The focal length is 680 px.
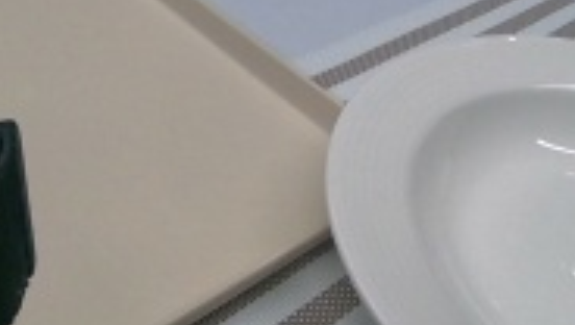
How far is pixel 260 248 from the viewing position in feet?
0.783

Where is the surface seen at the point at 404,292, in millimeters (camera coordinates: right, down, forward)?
(33, 36, 196)

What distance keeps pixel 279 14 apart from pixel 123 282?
189mm

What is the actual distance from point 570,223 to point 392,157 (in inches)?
3.01

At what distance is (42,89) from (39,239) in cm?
8.5

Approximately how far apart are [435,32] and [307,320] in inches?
7.95

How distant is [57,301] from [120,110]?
9.6 cm

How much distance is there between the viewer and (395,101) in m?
0.259

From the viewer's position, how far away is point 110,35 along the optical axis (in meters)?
0.325

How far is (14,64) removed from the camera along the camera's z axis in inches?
11.87

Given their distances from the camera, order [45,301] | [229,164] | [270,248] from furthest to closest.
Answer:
[229,164] > [270,248] > [45,301]

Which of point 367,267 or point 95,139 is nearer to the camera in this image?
point 367,267

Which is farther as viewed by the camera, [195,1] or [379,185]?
[195,1]

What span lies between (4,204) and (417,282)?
14.4 cm

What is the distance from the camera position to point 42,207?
0.243 m

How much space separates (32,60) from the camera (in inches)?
12.02

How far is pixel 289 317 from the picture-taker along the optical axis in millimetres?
222

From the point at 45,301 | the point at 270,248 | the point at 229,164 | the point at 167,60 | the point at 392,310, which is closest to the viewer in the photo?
the point at 392,310

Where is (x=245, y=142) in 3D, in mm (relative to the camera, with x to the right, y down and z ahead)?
(-17, -9, 280)

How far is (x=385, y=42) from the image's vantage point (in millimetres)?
353

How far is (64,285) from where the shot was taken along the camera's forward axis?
0.220 meters

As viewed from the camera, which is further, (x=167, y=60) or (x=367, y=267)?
(x=167, y=60)

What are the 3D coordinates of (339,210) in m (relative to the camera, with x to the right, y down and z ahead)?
(0.016, 0.015, 0.212)
